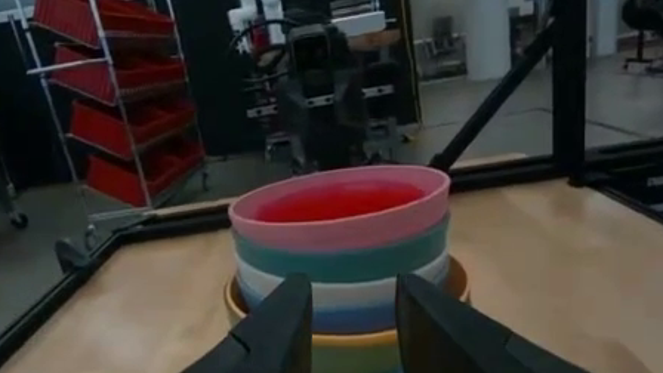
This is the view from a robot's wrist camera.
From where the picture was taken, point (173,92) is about 3712 millimetres away.
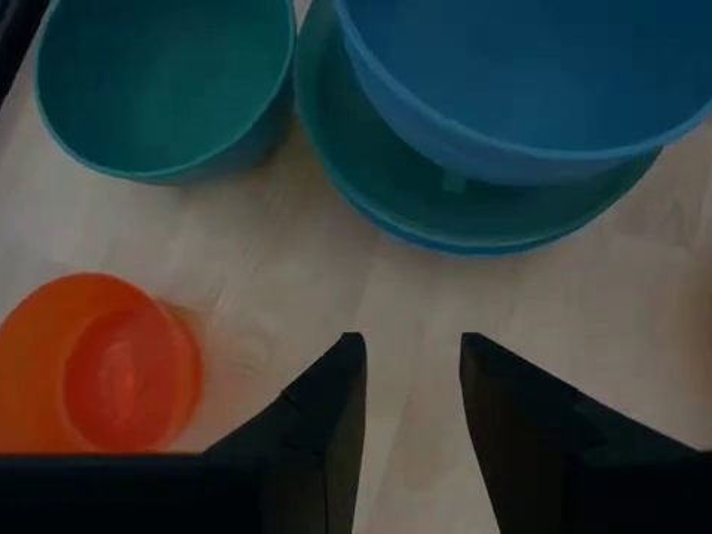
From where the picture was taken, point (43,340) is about 288 millimetres away.
